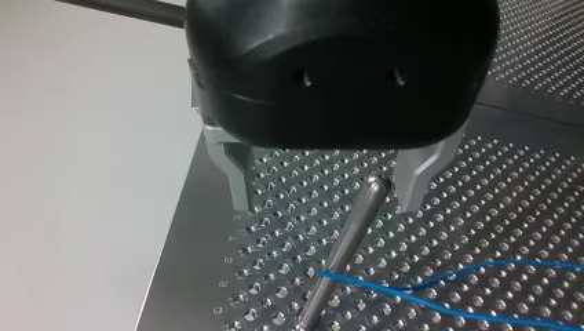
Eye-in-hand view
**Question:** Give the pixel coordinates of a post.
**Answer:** (345,235)

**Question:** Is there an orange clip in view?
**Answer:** No

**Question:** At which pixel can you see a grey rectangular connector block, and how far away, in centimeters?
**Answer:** Not in the image

